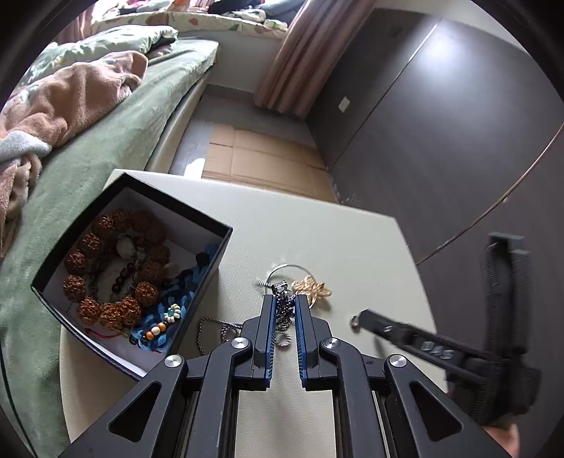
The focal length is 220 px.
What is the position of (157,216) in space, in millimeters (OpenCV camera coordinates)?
(-102, -23, 153)

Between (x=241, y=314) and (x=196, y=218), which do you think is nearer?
(x=196, y=218)

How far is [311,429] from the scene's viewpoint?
136 mm

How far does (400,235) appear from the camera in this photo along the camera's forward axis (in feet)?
1.097

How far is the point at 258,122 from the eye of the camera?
1.250 meters

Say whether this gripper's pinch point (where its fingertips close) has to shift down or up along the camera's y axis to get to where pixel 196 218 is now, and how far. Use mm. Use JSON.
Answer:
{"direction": "up", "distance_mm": 54}

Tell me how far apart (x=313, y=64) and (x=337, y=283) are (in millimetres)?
1512

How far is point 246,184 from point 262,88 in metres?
0.838

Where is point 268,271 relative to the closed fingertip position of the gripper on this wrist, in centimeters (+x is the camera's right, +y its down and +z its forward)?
(-1.4, -0.9, 7.7)

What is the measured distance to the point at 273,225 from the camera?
241mm

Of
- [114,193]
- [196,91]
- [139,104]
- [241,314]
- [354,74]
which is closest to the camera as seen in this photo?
[114,193]

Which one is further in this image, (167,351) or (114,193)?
(114,193)

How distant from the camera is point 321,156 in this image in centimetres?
128.9

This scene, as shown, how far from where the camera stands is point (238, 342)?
8.0 centimetres

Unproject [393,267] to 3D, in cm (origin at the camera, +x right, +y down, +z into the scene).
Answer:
(15.7, 3.3, 28.3)

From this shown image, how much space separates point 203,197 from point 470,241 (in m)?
0.672

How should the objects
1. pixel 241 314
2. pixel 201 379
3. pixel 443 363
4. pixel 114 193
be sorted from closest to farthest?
pixel 201 379
pixel 443 363
pixel 114 193
pixel 241 314

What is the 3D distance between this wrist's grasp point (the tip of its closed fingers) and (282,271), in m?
0.084

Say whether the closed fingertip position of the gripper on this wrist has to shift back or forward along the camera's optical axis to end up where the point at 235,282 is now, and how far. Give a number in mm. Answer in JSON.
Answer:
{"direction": "forward", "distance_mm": 57}

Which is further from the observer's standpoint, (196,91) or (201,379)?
(196,91)

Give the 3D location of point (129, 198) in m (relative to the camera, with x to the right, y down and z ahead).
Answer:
(-0.126, -0.038, 0.142)

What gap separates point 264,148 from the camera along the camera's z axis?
1.108 meters

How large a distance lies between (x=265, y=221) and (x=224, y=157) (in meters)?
0.852

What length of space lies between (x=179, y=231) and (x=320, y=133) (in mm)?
1406

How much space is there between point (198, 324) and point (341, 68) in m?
1.640

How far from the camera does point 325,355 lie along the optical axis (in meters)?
0.075

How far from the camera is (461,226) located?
1.606 feet
